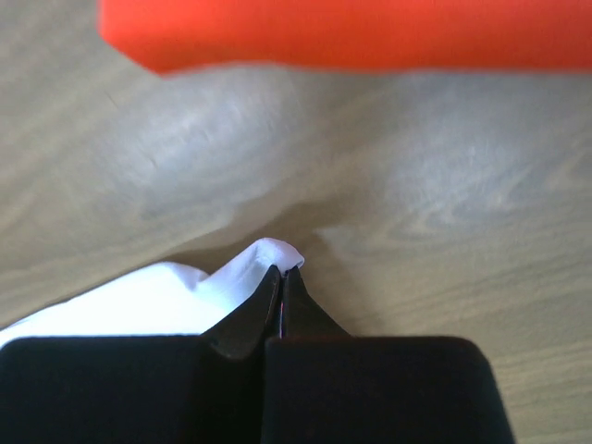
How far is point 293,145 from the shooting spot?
15.3 cm

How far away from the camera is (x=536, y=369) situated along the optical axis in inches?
7.37

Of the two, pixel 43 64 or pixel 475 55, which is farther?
pixel 43 64

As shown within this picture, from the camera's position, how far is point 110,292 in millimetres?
200

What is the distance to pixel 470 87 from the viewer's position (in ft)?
0.440

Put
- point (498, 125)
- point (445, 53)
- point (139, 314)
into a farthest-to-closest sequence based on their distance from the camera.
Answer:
point (139, 314), point (498, 125), point (445, 53)

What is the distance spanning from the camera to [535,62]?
0.109 m

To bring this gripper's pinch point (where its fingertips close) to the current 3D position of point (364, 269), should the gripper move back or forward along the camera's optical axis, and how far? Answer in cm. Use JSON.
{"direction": "forward", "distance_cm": 2.6}

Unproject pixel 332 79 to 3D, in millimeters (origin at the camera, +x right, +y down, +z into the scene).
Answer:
(13, -56, 139)

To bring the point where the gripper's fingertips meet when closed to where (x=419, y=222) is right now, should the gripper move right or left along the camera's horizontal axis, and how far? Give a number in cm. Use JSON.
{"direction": "right", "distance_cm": 5.9}

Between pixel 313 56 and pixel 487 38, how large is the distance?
0.164 feet

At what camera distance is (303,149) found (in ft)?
0.501

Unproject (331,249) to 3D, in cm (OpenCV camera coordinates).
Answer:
(1.6, 1.2, 17.2)

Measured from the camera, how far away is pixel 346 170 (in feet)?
0.506

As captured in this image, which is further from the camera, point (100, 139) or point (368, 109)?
point (100, 139)

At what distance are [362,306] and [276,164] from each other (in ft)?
0.276

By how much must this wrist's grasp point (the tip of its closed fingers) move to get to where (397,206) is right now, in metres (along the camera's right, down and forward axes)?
(0.049, -0.027, 0.009)

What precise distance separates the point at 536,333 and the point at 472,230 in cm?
6.8

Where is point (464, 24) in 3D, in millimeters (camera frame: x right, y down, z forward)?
(45, -54, 98)

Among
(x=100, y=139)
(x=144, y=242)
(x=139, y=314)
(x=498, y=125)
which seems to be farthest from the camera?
(x=139, y=314)

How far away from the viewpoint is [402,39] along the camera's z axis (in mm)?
103

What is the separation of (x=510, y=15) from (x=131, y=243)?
181mm

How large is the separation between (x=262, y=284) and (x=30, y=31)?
5.48 inches

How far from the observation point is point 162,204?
17.4 cm

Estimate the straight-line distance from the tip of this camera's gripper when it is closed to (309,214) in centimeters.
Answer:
3.1

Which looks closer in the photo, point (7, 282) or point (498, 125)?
point (498, 125)

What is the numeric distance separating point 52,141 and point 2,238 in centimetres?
7.2
